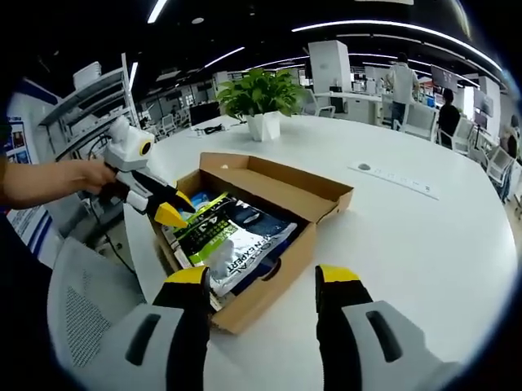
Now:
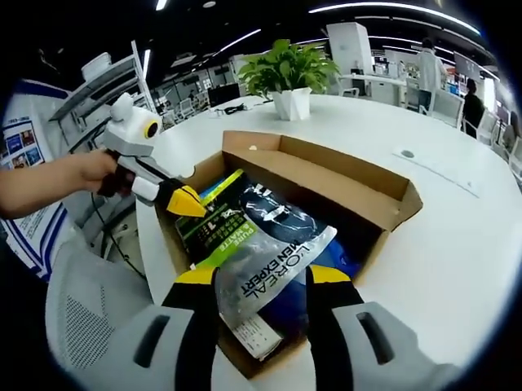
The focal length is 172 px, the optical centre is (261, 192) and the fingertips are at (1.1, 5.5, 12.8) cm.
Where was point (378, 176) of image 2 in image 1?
[322, 185]
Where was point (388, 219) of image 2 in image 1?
[317, 214]
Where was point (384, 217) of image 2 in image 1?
[313, 213]
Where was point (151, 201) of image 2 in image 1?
[142, 211]
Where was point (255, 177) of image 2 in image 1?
[226, 190]
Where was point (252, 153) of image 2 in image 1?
[223, 171]
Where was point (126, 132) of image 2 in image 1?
[125, 153]
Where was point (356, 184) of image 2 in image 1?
[305, 193]
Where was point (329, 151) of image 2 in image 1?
[286, 168]
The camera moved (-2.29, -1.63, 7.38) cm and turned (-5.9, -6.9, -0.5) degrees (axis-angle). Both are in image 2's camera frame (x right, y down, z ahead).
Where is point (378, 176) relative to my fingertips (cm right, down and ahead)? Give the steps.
Match in image 1: (322, 185)
Lens distortion: too large to triangulate
Depth ≈ 23.9 cm
Right of the camera ≈ 19.4 cm
Down from the camera ≈ -2.7 cm
From the fingertips = (right, down, depth) − fingertips = (19.4, -2.7, 23.9) − (1.1, 5.5, 12.8) = (18.3, -8.2, 11.1) cm
If I closed now, would that point be between the fingertips? no
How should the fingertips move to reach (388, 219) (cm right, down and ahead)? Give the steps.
Match in image 1: (317, 214)
Lens distortion: too large to triangulate
Depth ≈ 13.6 cm
Right of the camera ≈ 12.6 cm
Down from the camera ≈ 2.7 cm
From the fingertips = (right, down, depth) − fingertips = (12.6, 2.7, 13.6) − (1.1, 5.5, 12.8) = (11.5, -2.8, 0.8) cm
If I closed now, would that point be between the fingertips? no
